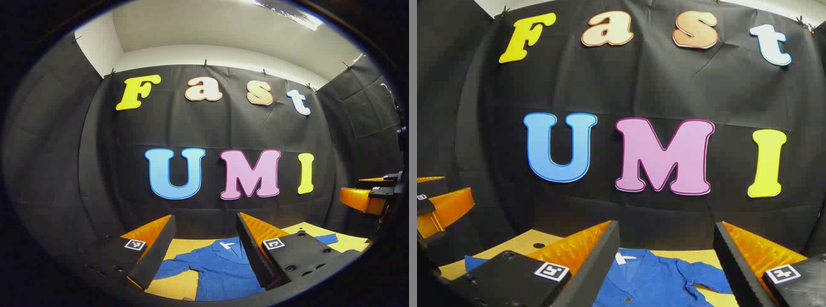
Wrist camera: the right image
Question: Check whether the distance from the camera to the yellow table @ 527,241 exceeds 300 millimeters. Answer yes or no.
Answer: yes

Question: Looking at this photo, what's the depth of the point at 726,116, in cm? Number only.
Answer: 65.7

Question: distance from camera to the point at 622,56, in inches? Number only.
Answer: 28.6

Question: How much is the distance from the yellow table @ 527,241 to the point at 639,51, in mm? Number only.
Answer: 1046

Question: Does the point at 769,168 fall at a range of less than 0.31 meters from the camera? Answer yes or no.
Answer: no

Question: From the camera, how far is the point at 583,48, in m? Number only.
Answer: 0.751

